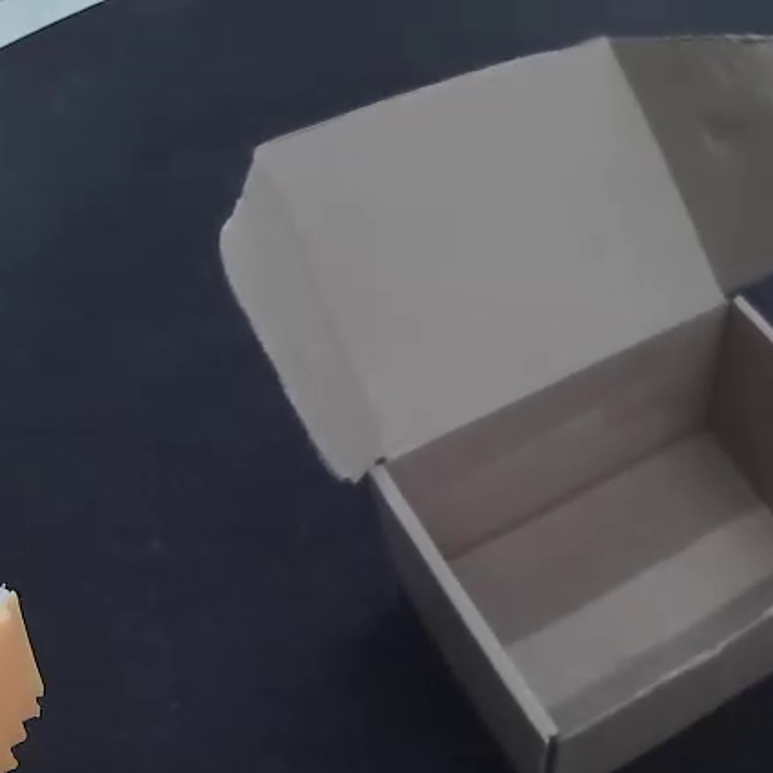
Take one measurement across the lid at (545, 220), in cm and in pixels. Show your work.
Real span ≈ 12.5 cm
Edges: (475, 73), (609, 354)
Span in the image = √((609 - 475)² + (354 - 73)²) = 311 px
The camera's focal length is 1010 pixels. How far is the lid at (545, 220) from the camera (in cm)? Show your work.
Distance from the camera = focal length × real span / span in the image = 1010 × 12.5 / 311 = 40.6 cm
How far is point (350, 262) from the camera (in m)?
0.36
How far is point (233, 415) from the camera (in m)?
0.50
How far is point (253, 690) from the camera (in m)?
0.42
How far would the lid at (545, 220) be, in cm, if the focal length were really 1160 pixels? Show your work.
Distance from the camera = focal length × real span / span in the image = 1160 × 12.5 / 311 = 46.6 cm
